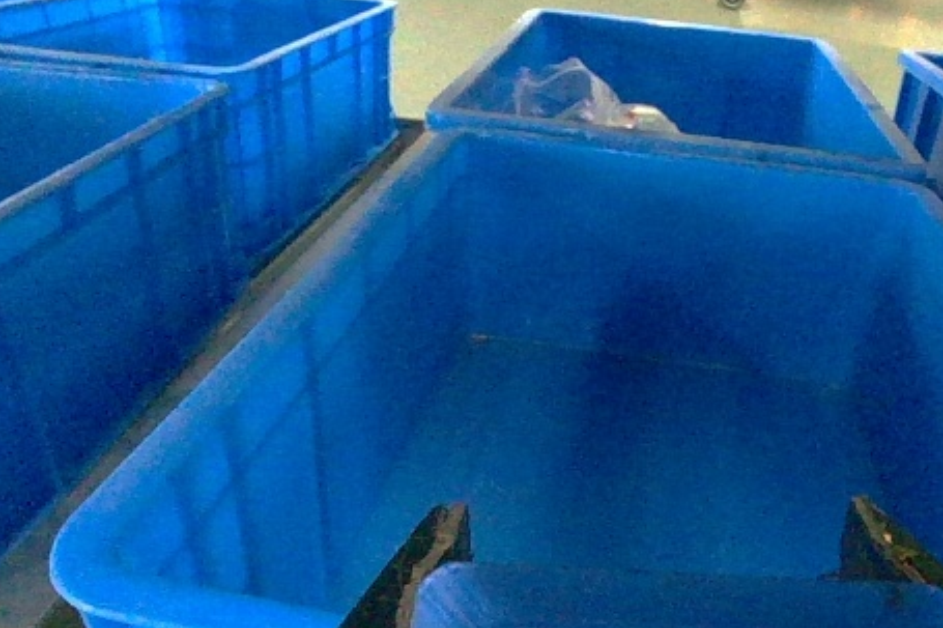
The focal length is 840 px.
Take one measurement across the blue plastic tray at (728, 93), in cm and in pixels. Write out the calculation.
Real span ≈ 34.4 cm
Edge pixels: (474, 66), (884, 111)
Span in pixels = sqrt((884 - 474)^2 + (111 - 66)^2) = 412 px
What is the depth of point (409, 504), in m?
0.472
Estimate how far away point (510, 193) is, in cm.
57.0
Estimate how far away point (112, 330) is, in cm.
48.7
